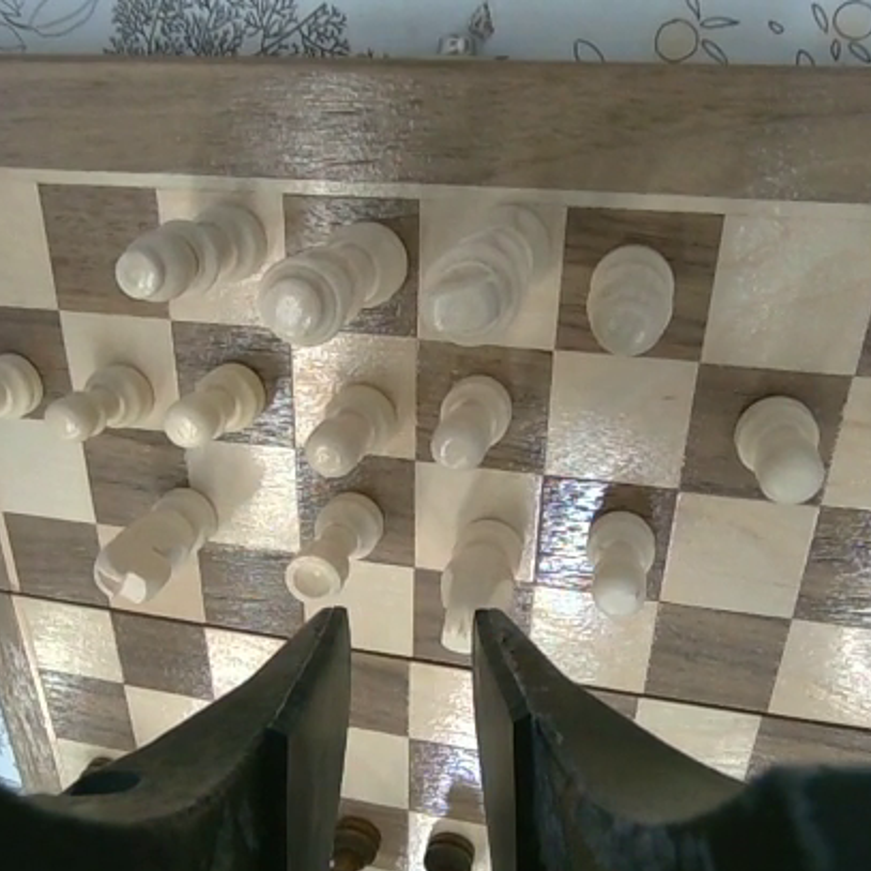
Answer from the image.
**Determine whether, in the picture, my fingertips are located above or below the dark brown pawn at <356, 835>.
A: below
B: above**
B: above

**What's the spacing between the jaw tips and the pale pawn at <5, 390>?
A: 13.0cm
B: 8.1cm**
A: 13.0cm

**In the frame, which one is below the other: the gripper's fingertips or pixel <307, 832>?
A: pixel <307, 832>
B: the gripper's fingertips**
A: pixel <307, 832>

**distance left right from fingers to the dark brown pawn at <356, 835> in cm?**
Left: 1.7cm.

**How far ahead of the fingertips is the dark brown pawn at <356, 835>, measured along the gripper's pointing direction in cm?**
1.3cm.

